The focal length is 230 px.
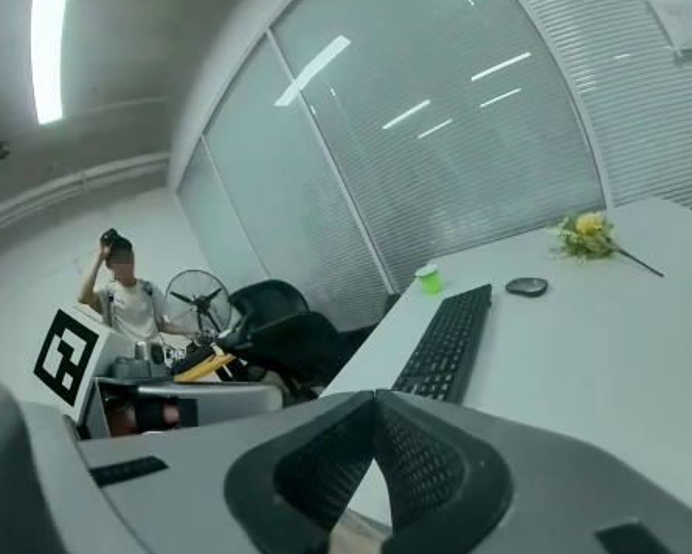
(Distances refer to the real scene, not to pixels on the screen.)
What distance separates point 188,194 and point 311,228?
1593 millimetres

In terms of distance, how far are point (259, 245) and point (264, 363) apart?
1152 mm

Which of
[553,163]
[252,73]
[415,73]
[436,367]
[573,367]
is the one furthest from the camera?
[252,73]

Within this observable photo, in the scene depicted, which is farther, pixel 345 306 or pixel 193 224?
pixel 193 224

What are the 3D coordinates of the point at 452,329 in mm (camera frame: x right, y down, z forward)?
(200, 101, 410)

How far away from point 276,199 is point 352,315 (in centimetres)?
88.2

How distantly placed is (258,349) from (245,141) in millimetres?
1356

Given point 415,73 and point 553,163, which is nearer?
point 553,163

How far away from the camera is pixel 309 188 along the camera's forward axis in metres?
1.258

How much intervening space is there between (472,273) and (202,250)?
2531 mm

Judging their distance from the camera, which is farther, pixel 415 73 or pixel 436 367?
pixel 415 73

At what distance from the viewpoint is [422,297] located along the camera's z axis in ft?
2.236

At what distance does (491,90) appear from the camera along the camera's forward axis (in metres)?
0.597

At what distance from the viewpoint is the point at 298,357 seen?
699mm

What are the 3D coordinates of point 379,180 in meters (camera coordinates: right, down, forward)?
(0.148, -0.443, 1.021)

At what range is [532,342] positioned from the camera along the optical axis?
11.78 inches

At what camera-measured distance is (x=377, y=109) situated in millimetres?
873

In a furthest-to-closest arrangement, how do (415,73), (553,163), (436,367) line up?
(415,73) → (553,163) → (436,367)

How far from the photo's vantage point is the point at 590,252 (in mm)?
367

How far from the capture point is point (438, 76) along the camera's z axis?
67.6cm

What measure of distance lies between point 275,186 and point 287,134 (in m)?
0.331

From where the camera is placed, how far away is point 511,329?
355 millimetres

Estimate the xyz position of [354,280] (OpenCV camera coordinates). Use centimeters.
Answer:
(4.9, 1.8, 135.5)
